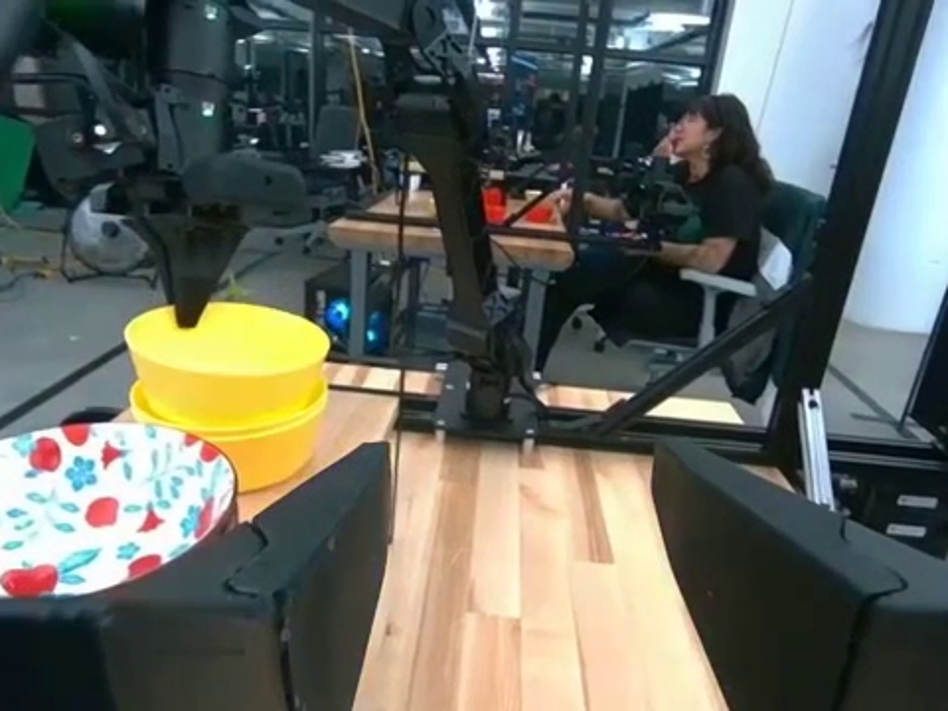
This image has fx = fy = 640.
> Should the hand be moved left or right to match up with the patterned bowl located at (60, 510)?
left
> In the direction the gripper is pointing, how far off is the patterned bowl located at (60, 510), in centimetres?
14.5 cm
